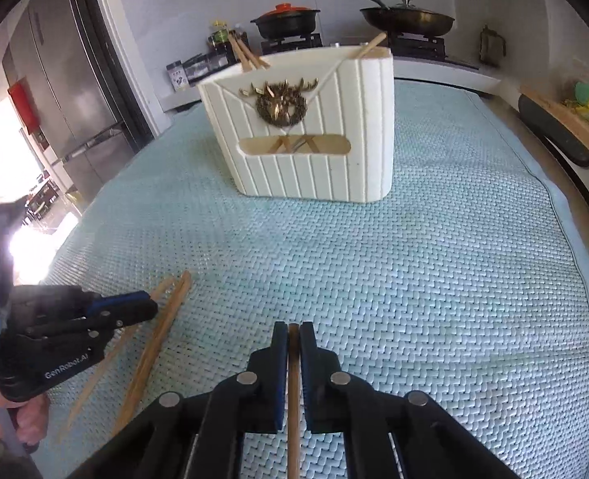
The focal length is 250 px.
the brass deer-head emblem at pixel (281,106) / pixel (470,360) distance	210 mm
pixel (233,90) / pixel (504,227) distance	255 mm
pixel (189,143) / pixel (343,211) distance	344 mm
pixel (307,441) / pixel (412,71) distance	682 mm
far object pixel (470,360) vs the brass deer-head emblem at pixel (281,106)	the brass deer-head emblem at pixel (281,106)
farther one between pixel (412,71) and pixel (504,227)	pixel (412,71)
